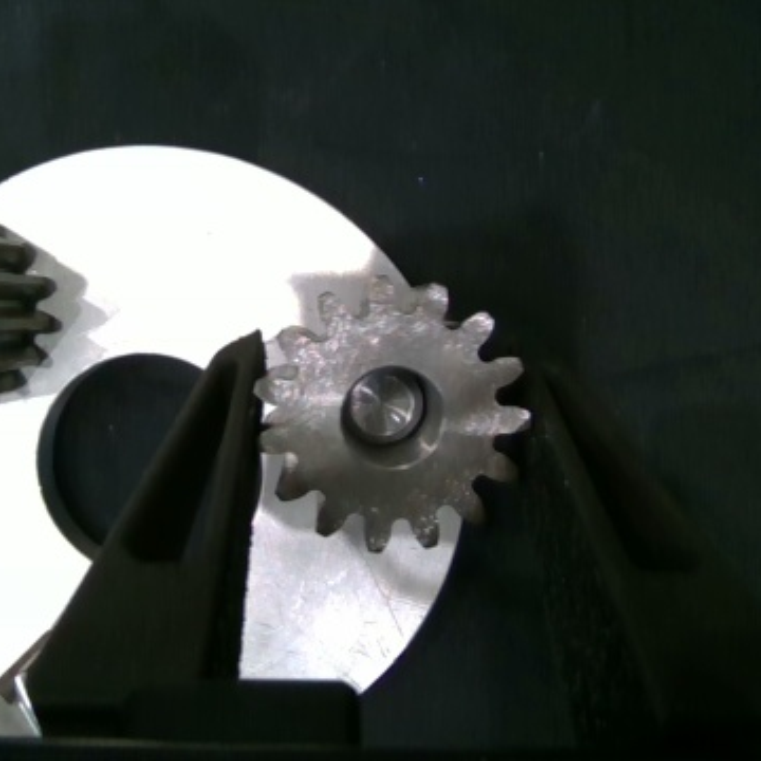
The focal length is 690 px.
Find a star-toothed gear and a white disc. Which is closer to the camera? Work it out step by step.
Star-toothed gear: pixel (390, 419), depth ≈ 11.4 cm
White disc: pixel (195, 250), depth ≈ 14.6 cm
Depths: 11.4 < 14.6
Closer: star-toothed gear
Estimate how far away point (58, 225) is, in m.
0.15
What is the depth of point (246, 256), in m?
0.15
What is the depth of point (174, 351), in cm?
15.0
